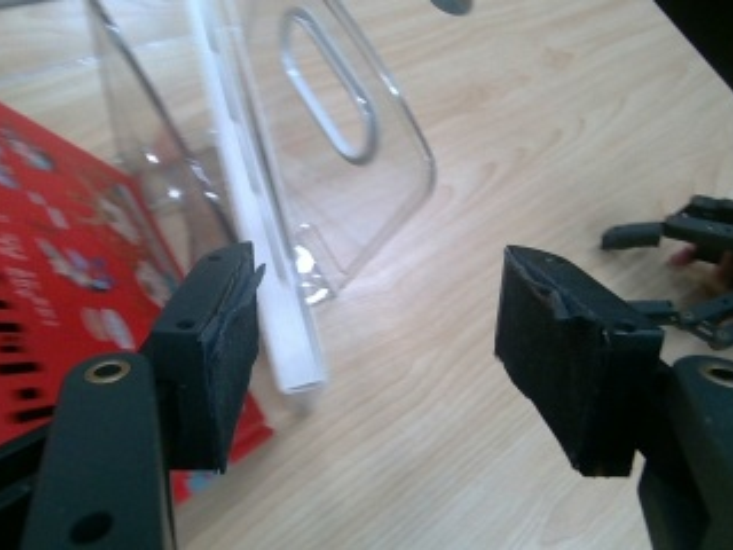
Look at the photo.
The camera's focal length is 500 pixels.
The distance between the camera and pixel column 422, row 374 comes out to 32.1 centimeters.
The distance between the camera and pixel column 619, row 374 comes out to 7.4 centimeters.
The distance between the camera and pixel column 289, row 287 comes out to 16.9 centimeters.
The distance between the camera and pixel column 544, row 317 comes out to 8.9 centimeters.
The distance between the camera and pixel column 715, row 218 comes out to 37.3 centimeters.
The distance between the camera and pixel column 365, row 225 comes out to 26.0 centimeters.
The picture puts pixel column 470, row 44 at a depth of 45.0 centimeters.
